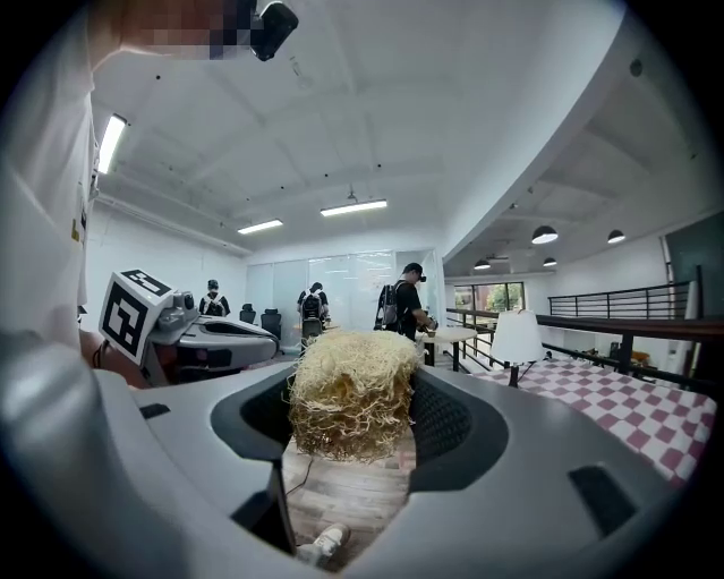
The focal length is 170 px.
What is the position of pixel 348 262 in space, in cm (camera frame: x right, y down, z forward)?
(-33.4, -66.6, 413.9)

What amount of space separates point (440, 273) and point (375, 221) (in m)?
1.969

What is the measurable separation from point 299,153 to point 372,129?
1.326 m

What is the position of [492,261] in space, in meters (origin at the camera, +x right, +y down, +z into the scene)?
(4.337, -0.913, 4.891)

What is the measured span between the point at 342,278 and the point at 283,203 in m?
2.301

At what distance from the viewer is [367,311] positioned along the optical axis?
398.1cm

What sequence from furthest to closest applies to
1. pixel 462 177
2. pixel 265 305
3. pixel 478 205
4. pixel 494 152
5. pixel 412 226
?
pixel 265 305 → pixel 412 226 → pixel 462 177 → pixel 478 205 → pixel 494 152

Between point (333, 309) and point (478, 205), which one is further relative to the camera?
point (333, 309)

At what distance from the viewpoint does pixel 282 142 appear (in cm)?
213.3

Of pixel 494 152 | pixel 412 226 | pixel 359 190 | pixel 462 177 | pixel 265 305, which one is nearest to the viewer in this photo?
pixel 494 152

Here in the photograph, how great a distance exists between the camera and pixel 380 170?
2.936 m

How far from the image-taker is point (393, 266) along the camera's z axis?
3929 mm

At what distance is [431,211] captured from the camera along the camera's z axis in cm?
372.7

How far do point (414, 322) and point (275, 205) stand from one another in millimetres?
4000

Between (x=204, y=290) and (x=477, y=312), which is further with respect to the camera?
(x=204, y=290)

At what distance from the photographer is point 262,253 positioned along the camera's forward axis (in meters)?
4.683

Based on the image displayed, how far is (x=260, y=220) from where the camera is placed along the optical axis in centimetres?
412.1

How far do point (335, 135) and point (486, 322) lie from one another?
7.950 meters

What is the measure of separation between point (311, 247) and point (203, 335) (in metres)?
4.538

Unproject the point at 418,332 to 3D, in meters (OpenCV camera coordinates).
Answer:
(0.753, 0.575, 2.196)

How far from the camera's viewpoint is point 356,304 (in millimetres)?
4037

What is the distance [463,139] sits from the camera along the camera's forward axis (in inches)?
66.04

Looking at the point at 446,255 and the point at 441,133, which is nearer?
the point at 441,133
